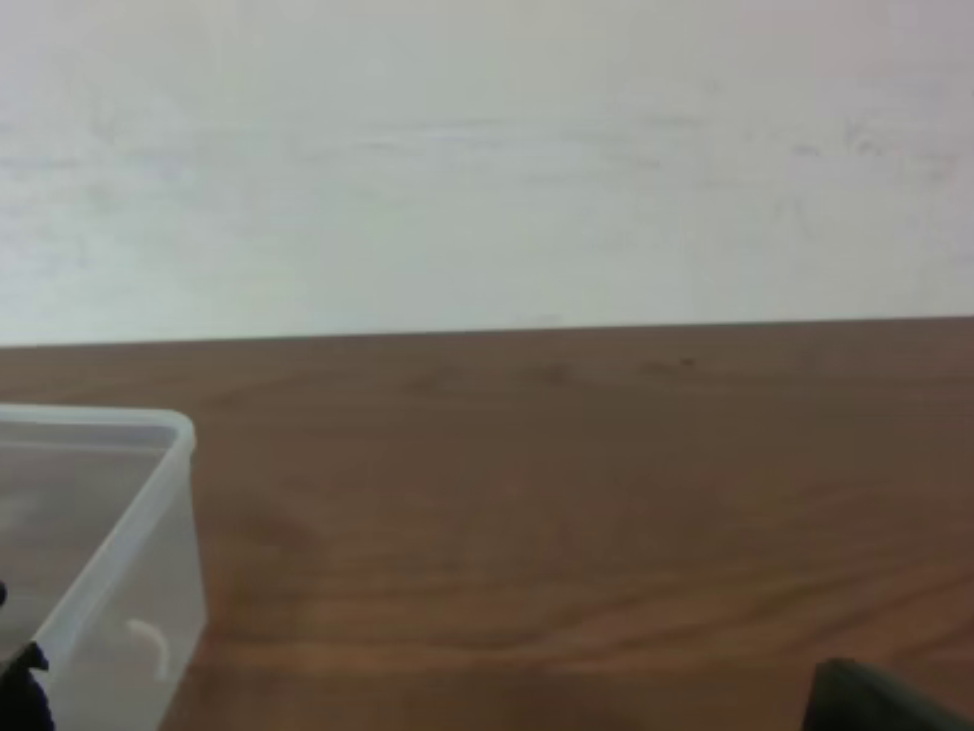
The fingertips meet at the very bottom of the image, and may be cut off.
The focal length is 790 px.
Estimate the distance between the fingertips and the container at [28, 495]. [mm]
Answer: 288 millimetres
